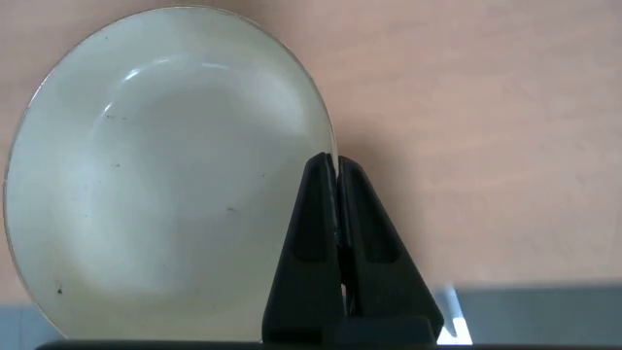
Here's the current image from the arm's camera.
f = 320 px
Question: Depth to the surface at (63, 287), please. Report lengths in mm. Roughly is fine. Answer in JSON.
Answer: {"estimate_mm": 148}

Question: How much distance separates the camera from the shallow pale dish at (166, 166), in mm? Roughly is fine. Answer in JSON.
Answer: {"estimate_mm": 167}

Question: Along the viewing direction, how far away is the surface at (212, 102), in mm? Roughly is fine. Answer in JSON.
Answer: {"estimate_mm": 163}

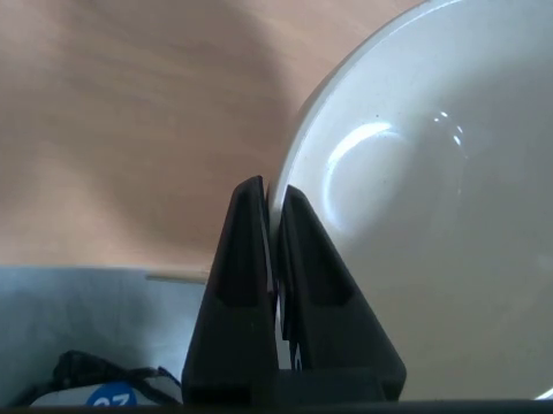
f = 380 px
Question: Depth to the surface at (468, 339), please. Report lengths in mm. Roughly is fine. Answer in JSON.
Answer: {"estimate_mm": 175}

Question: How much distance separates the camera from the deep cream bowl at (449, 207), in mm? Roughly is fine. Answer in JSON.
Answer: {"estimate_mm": 185}

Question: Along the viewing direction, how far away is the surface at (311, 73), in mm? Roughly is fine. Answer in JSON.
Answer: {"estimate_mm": 218}

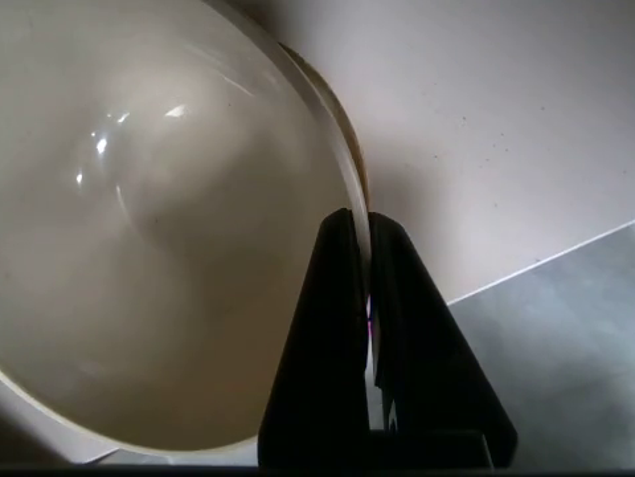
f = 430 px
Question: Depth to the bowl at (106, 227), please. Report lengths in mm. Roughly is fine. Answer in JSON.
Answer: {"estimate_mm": 184}

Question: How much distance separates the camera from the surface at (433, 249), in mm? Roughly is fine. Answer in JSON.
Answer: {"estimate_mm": 185}

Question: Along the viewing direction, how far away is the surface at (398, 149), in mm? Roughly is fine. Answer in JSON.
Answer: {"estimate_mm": 185}

